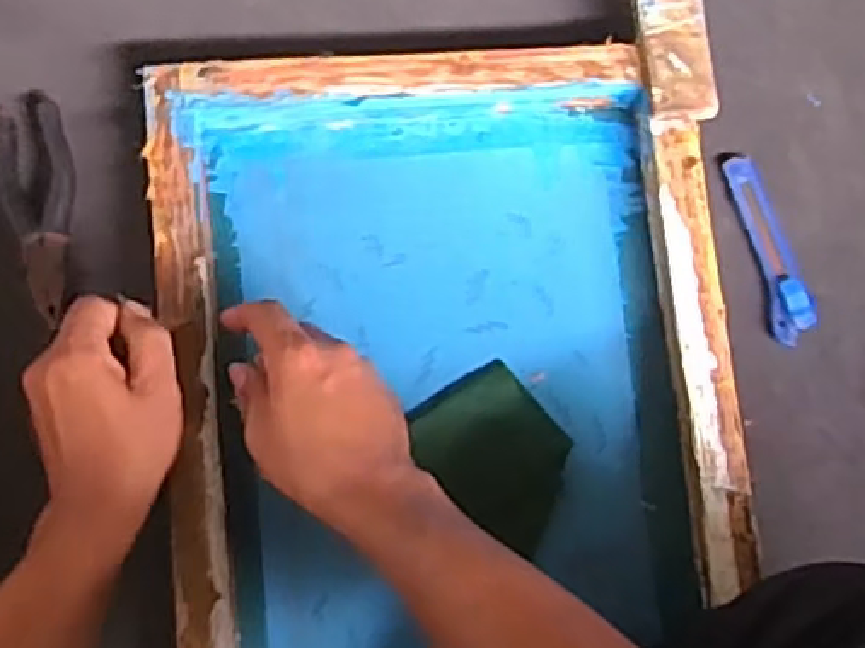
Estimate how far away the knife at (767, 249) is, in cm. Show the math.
Edges: (738, 153), (797, 343)
Real size parallel to the image plane ≈ 13.9 cm
Apparent size = √((797 − 738)² + (343 − 153)²) = 199 px
Focal length ≈ 980 px
Depth = focal length × real size / apparent size = 980 × 13.9 / 199 = 68.5 cm
